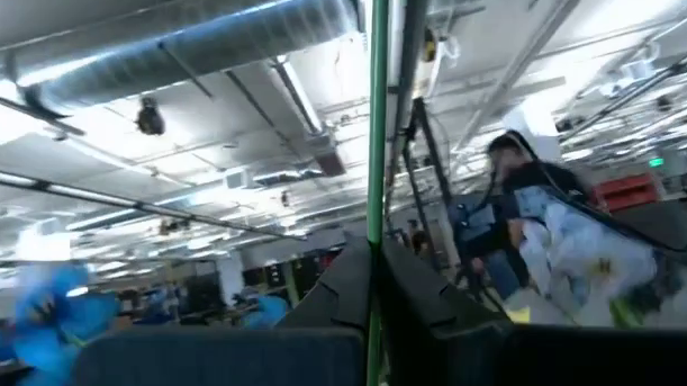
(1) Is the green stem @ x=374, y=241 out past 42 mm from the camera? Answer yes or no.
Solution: yes
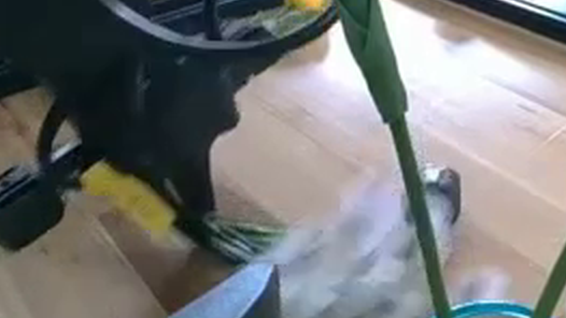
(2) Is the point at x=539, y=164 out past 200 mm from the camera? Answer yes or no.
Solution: yes
